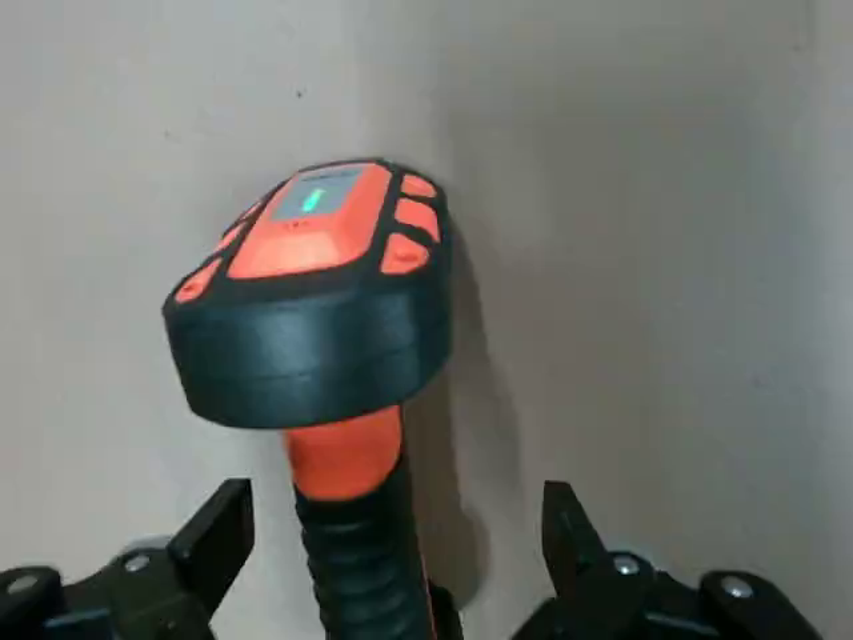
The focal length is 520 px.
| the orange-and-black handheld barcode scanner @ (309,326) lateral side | Left |
